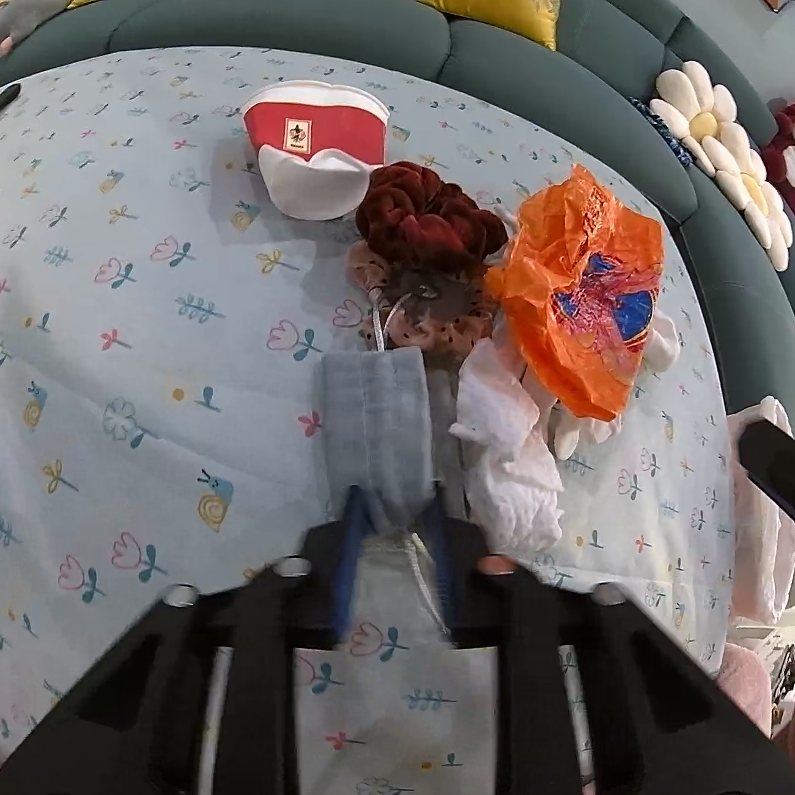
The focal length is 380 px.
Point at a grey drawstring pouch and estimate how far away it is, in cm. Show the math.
Pixel: (377, 395)
Opposite edges: (372, 352), (383, 530)
Size in pixels = √((383 - 372)² + (530 - 352)²) = 178 px
Actual size ≈ 6.7 cm
Depth = focal length · actual size / size in pixels = 380 · 6.7 / 178 = 14.3 cm
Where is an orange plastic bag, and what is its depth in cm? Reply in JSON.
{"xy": [600, 288], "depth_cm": 16.4}
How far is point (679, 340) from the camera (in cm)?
24.9
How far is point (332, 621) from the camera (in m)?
0.065
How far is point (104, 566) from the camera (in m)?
0.100
